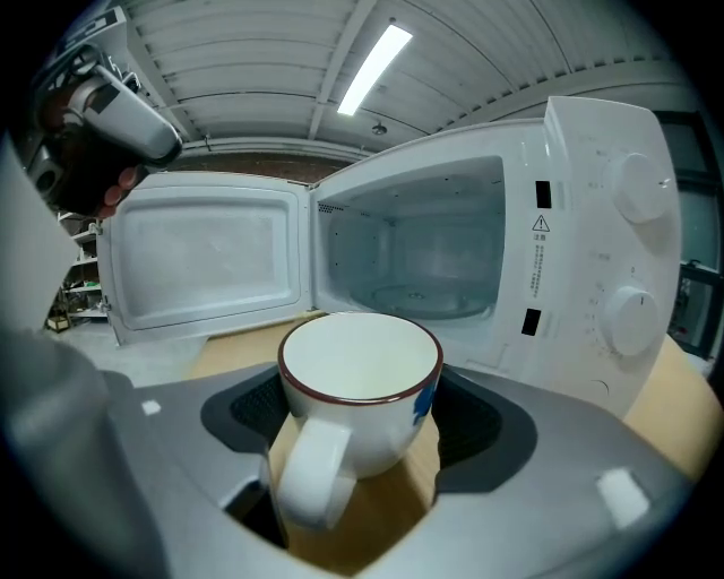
(1) Where along the depth axis is the spot at (x=273, y=300), counting from the camera? Use a full sentence.
Solution: The camera is separated from the spot at (x=273, y=300) by 27.1cm.
(2) Can you tell me whether the spot at (x=217, y=282) or the spot at (x=388, y=166) is closer to the camera? Use a full sentence.
Solution: The spot at (x=217, y=282) and the spot at (x=388, y=166) differ in depth, and the closer of them is the spot at (x=388, y=166).
(3) The spot at (x=454, y=361) vs the spot at (x=355, y=252): is the first one farther from the camera? True or false?
Solution: False
(4) The spot at (x=344, y=145) — depth? Use a full sentence.
Solution: From where the picture was taken, the spot at (x=344, y=145) is about 228.3cm away.
(5) Guess how far the spot at (x=260, y=347) is from the lens. Use a full sentence.
Solution: The spot at (x=260, y=347) lies at roughly 21.3cm from the camera.
